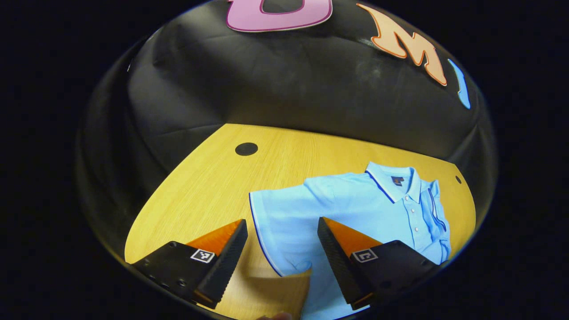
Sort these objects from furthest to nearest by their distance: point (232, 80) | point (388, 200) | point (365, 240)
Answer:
point (232, 80), point (388, 200), point (365, 240)

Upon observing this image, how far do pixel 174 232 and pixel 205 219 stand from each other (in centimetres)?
6.0

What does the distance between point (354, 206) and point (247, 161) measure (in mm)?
216

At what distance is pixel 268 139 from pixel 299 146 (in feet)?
0.267

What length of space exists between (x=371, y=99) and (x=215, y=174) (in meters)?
0.408

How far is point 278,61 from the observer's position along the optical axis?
243mm

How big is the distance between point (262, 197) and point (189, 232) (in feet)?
0.424

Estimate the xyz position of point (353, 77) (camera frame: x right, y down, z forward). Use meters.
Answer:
(0.164, -0.224, 0.246)

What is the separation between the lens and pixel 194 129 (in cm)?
39.1

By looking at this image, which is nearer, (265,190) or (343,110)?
(265,190)

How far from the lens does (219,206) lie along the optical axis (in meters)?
0.185

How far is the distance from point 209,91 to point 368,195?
18.30 inches

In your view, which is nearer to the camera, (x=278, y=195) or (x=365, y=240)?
(x=365, y=240)

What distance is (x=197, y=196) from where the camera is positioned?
0.631 feet

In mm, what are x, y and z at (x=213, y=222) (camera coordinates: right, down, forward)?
(-97, 94, 162)

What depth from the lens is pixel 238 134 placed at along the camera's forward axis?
35.9cm

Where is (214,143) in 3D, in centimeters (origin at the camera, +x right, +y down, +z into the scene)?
(-17.3, -5.2, 32.2)

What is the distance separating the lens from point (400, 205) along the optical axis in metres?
0.179

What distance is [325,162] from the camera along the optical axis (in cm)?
29.0

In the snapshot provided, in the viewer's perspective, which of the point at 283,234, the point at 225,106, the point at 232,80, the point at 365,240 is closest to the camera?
the point at 365,240

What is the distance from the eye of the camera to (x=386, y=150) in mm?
344

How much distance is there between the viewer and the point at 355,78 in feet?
0.811

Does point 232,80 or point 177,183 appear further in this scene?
point 232,80
